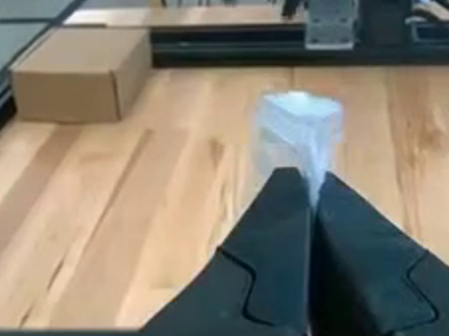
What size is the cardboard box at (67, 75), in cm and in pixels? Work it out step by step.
True span ≈ 12.7 cm
Opposite edges: (10, 75), (146, 75)
Apparent span = 146 - 10 = 136 px
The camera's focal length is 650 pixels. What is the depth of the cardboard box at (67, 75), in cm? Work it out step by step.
Distance = focal length * true span / apparent span = 650 * 12.7 / 136 = 60.7 cm
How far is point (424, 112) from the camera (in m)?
0.574
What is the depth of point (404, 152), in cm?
52.3
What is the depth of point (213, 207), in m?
0.478
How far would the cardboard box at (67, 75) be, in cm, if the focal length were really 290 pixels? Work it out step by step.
Distance = focal length * true span / apparent span = 290 * 12.7 / 136 = 27.1 cm
